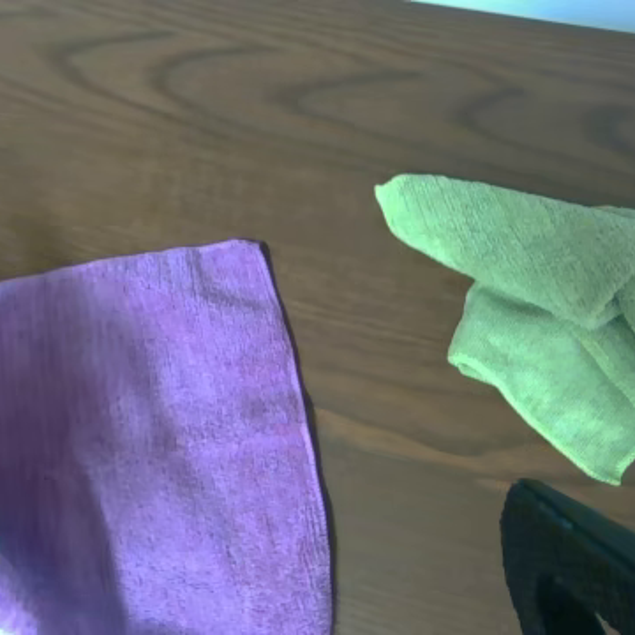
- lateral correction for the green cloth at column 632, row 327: Right
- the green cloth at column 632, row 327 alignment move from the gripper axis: Right by 23.6 cm; down by 7.7 cm
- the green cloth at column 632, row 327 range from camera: 34.0 cm
